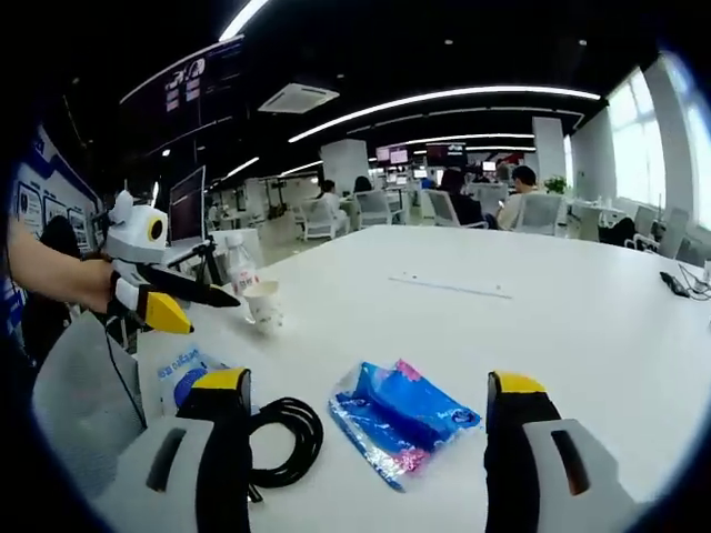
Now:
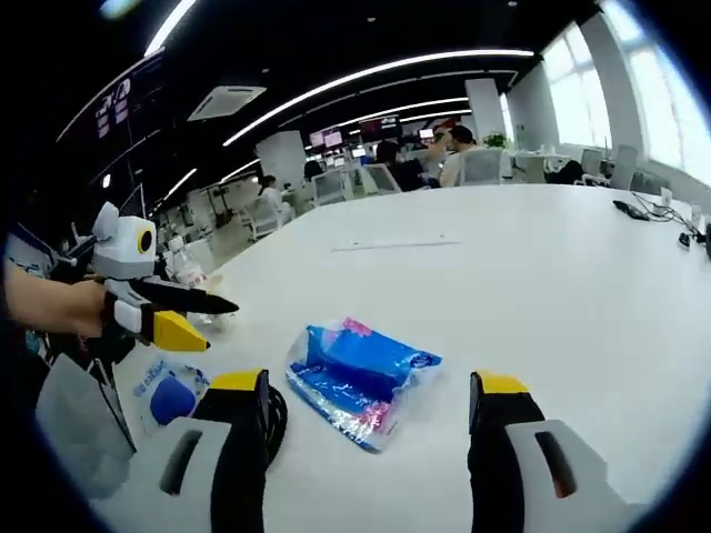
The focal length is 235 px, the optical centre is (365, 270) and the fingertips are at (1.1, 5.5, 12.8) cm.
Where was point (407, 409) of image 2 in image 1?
[444, 461]
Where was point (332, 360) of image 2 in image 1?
[380, 400]
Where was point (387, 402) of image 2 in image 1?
[425, 450]
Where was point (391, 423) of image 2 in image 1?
[425, 470]
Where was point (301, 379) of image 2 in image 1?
[344, 410]
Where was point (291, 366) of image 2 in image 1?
[337, 396]
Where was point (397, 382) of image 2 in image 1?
[440, 436]
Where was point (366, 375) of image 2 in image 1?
[412, 423]
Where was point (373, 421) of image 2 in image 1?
[407, 464]
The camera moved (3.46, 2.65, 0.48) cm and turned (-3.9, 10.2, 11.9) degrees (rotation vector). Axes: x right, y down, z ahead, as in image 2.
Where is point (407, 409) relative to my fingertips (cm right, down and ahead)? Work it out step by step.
In image 1: (444, 461)
Lens distortion: too large to triangulate
Depth by eye: about 17.1 cm
Right of the camera: about 3.6 cm
Down from the camera: about 11.8 cm
Offset = (right, down, depth) - fingertips = (3.6, 11.8, 17.1) - (1.1, 5.5, 12.8) = (2.5, 6.3, 4.3) cm
Would closing now pinch that exact spot? no
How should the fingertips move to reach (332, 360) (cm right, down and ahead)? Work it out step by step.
In image 1: (380, 400)
Lens distortion: too large to triangulate
Depth by eye: about 20.9 cm
Right of the camera: about -3.1 cm
Down from the camera: about 8.5 cm
Offset = (right, down, depth) - fingertips = (-3.1, 8.5, 20.9) - (1.1, 5.5, 12.8) = (-4.2, 3.0, 8.1) cm
Would closing now pinch that exact spot? no
